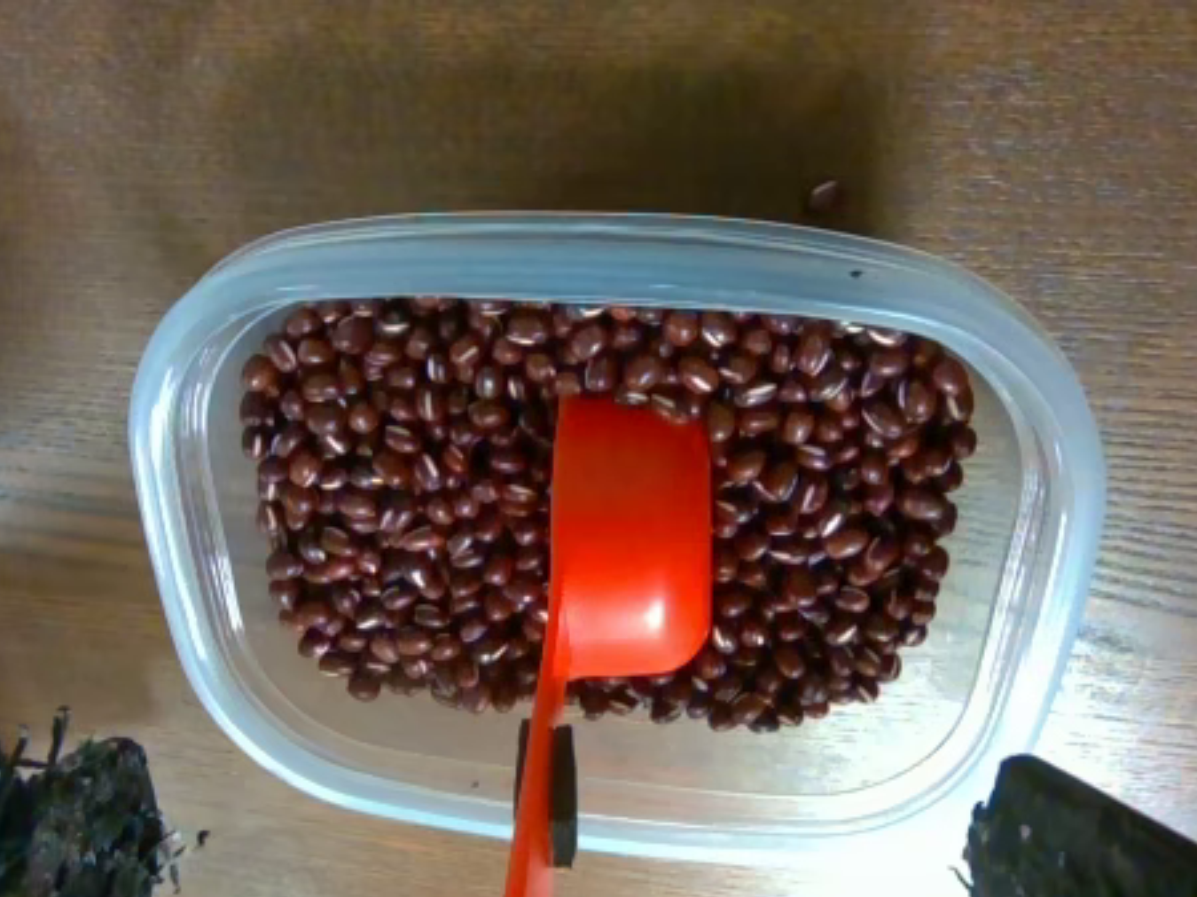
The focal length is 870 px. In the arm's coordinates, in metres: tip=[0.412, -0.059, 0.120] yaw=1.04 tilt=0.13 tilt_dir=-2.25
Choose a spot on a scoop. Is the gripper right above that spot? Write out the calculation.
Scoop: pixel (629, 477)
Where the gripper would land: (626, 538)
Gap right in the picture ~ 0.000 m
Gap up in the picture ~ 0.008 m
Picture right, in the arm's axes = (cos(yaw), sin(yaw)) = (cos(1.04), sin(1.04)) = (0.506, 0.862)
Picture up, in the arm's axes = (-sin(yaw), cos(yaw)) = (-0.862, 0.506)
Move = gap right * picture right + gap up * picture up = 0.000 * (0.506, 0.862) + 0.008 * (-0.862, 0.506) = (-0.007, 0.004) m
New position = tip + move = (0.412, -0.059) + (-0.007, 0.004) = (0.405, -0.055) m
Length of the move = sqrt((-0.007)**2 + 0.004**2) = 0.008 m
Lined up (within 0.02 m)? 0.008 < 0.02, so yes
